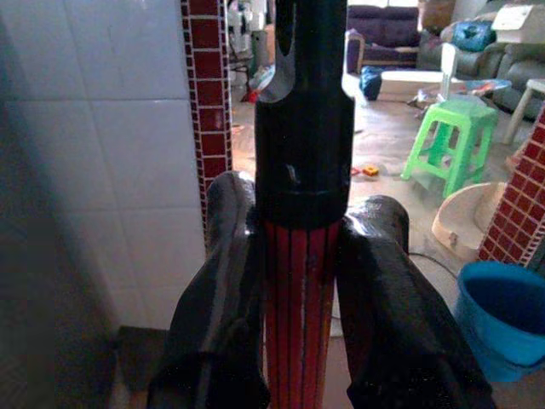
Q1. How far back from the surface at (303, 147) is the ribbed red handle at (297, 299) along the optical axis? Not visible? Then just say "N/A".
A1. 2.2 cm

